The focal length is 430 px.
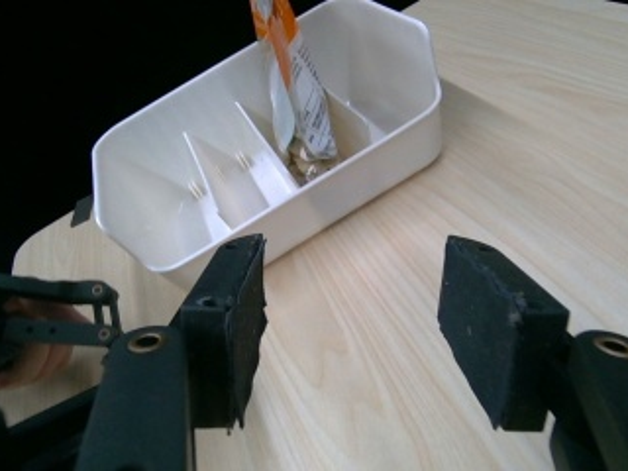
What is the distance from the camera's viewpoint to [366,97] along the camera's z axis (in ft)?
1.268

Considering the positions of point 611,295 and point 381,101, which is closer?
point 611,295

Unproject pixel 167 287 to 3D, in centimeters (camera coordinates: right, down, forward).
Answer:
(-11.5, 4.1, 33.5)

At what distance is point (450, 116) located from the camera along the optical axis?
1.118ft

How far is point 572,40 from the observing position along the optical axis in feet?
1.137

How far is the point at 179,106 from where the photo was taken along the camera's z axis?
34.2cm

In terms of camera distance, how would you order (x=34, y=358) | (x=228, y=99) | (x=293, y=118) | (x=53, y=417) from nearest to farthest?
(x=53, y=417) < (x=34, y=358) < (x=293, y=118) < (x=228, y=99)

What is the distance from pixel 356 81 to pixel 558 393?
0.355 m

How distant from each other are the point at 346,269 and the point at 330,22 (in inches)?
8.33

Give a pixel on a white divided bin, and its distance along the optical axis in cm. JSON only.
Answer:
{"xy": [367, 138], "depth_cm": 27.9}

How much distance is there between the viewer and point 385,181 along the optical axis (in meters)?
0.297

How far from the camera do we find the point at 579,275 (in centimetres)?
22.0

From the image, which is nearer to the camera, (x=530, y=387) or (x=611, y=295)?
(x=530, y=387)

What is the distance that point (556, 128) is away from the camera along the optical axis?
29.1cm

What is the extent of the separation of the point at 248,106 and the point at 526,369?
0.333 m

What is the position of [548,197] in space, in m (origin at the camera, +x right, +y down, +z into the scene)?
(0.142, -0.023, 0.258)

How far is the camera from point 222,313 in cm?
7.0

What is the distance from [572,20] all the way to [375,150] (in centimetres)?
24.3
